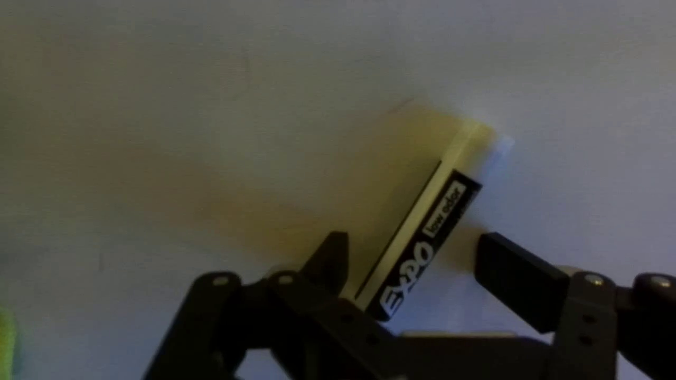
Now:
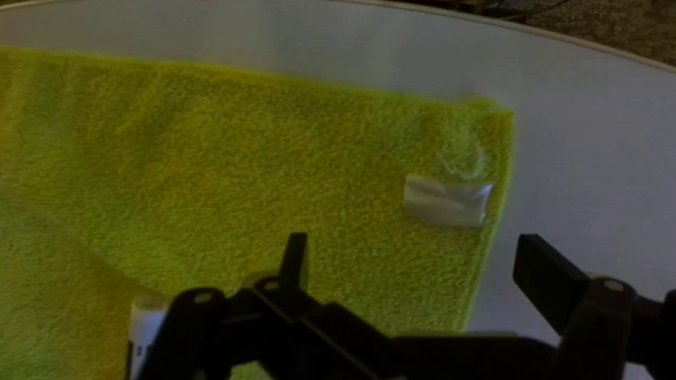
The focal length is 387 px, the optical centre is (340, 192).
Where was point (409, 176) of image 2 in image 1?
out of view
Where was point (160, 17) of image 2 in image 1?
out of view
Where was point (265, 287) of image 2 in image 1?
on the gripper
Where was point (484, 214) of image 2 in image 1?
out of view
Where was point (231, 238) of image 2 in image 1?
out of view
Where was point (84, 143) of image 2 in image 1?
out of view
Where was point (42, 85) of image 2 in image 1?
out of view
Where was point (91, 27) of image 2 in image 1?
out of view
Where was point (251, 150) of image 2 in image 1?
out of view
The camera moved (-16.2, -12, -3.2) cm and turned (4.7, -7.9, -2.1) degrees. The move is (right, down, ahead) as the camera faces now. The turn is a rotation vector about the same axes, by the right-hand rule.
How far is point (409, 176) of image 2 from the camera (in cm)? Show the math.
Same point in image 1: out of view, so can't triangulate
Depth ≈ 17.5 cm
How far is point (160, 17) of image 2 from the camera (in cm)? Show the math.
Same point in image 1: out of view, so can't triangulate
Depth ≈ 17.7 cm
